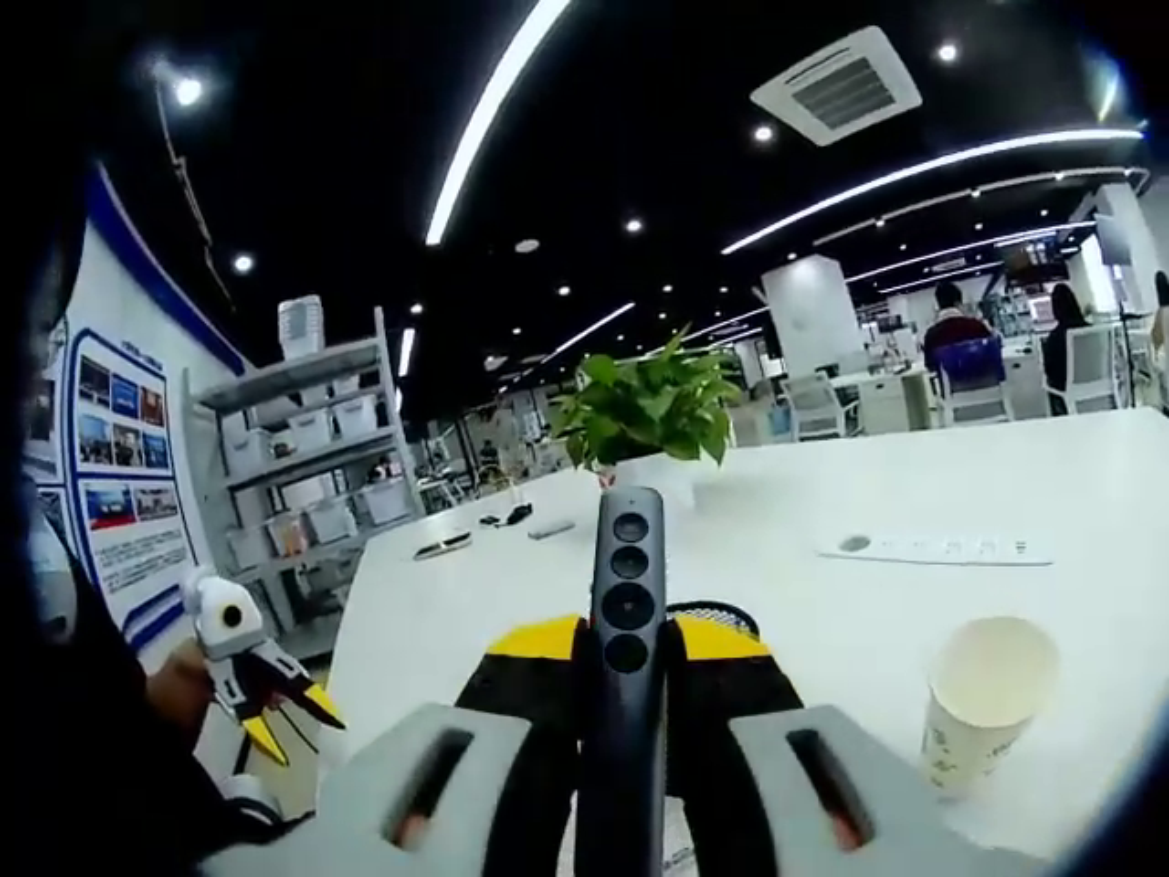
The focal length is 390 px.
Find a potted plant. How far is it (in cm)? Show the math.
Pixel: (643, 415)
Endpoints: (589, 382), (726, 443)
Size in pixels = sqrt((726 - 589)^2 + (443 - 382)^2) = 150 px
Actual size: about 27.5 cm
Depth = focal length * actual size / size in pixels = 390 * 27.5 / 150 = 71.5 cm
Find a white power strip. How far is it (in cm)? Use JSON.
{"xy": [895, 549], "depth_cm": 33.8}
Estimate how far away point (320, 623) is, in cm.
211.4
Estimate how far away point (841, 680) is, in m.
0.20
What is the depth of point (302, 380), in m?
2.01
